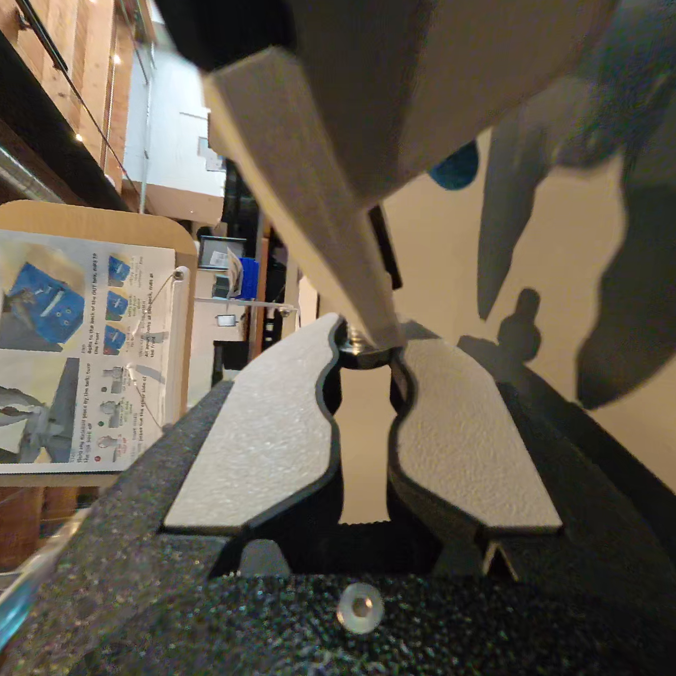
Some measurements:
Question: What's the camera depth reading for point 297,394?
Answer: 0.090 meters

Question: how far away is point 572,227 from the camera in this shot
Answer: 0.100 meters

Question: How far from the camera would you say point 460,433 is?
Answer: 0.077 meters

Question: For my depth test, please say which of point 38,264 and point 8,7 is the farther object.
Answer: point 8,7

Question: Point 387,341 and point 517,246: which of them is farther from the lens?
Answer: point 517,246

Question: I'd like to know the distance between point 572,227 and point 38,264.
Answer: 0.568 meters

